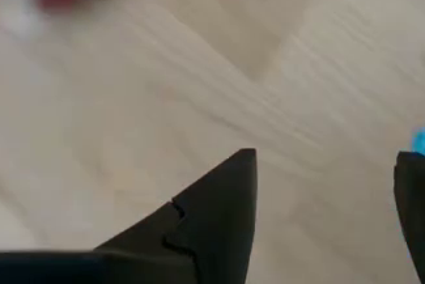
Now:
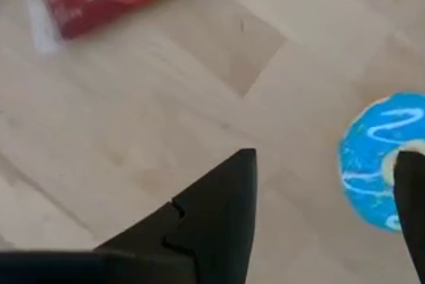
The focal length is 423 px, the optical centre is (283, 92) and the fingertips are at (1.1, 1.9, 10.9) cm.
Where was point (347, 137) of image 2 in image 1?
out of view
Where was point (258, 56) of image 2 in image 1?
[279, 24]
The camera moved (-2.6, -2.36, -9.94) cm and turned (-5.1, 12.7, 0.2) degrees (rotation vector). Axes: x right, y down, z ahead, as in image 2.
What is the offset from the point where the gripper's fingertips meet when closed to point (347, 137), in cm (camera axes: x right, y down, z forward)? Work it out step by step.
Same point in image 1: out of view, so can't triangulate
Depth by eye ~ 25.4 cm
Right of the camera = (x - centre x) * depth / focal length = (347 - 283) * 25.4 / 423 = 3.8 cm
Down from the camera = (y - centre y) * depth / focal length = (137 - 92) * 25.4 / 423 = 2.7 cm
Offset = (right, down, depth) - fingertips = (3.8, 2.7, 25.4) - (1.1, 1.9, 10.9) = (2.7, 0.8, 14.5) cm
Would the fingertips close on that exact spot? no
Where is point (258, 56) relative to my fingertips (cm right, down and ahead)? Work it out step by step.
Same point in image 1: (279, 24)
Lens distortion: small
With the camera's turn undone = (279, 24) rotated by (5.1, -12.7, -0.2) degrees = (182, -18)
Disparity in x = 182 - 258 = -76 px
Pixels from centre = 182 - 283 = -101 px
Depth = (focal length * move right - pixels from centre * move ahead) / disparity = (423 * (-2.6) - (-101) * (-9.94)) / (-76) = (-1099.8 - 1003.94) / (-76) = -2103.74 / (-76) = 27.7 cm
Right of the camera = (x - centre x) * depth / focal length = (258 - 283) * 27.7 / 423 = -1.6 cm
Down from the camera = (y - centre y) * depth / focal length = (56 - 92) * 27.7 / 423 = -2.4 cm
Offset = (right, down, depth) - fingertips = (-1.6, -2.4, 27.7) - (1.1, 1.9, 10.9) = (-2.7, -4.3, 16.8) cm
Would the fingertips close on that exact spot? no
